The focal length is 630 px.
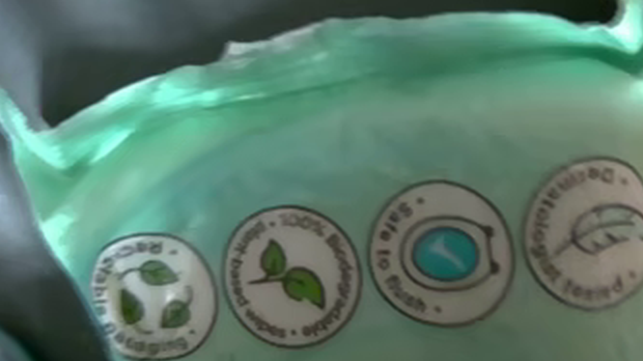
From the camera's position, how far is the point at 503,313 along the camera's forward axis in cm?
5.9

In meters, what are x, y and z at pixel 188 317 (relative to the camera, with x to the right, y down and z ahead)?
(-0.013, 0.014, 0.065)

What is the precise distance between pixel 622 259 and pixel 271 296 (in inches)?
1.36

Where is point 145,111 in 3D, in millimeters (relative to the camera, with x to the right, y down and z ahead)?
(-18, -7, 71)

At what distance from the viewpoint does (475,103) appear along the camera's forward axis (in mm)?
60

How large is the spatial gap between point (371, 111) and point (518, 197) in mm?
17

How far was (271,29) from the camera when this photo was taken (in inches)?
3.09

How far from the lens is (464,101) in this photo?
0.196ft

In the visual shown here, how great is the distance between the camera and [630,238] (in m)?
0.06

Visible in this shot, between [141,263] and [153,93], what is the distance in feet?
0.06

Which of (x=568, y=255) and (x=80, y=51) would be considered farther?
(x=80, y=51)

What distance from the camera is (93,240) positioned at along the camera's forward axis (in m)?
0.07

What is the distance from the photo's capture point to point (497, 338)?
59 mm

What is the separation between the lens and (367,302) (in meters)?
0.06

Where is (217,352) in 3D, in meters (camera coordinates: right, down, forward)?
(-0.010, 0.017, 0.065)

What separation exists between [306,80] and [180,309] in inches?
1.04

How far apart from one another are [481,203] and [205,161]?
28 millimetres

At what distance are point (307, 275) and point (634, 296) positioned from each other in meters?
0.03

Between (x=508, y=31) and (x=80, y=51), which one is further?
(x=80, y=51)

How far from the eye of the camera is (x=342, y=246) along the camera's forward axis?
61mm
